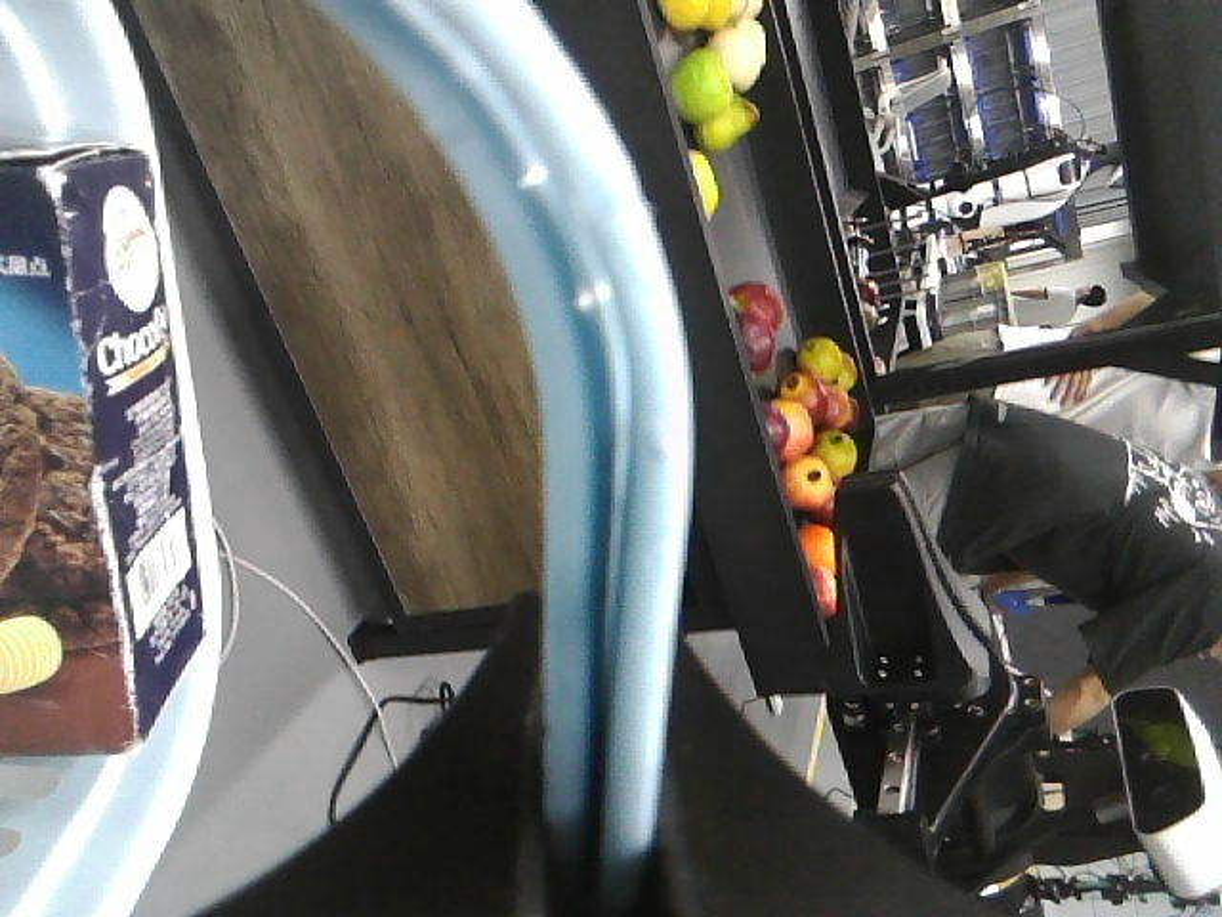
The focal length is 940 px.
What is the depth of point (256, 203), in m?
1.157
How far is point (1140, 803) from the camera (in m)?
0.317
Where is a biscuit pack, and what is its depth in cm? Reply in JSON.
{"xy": [100, 572], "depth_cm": 22.1}
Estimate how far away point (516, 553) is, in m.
1.265
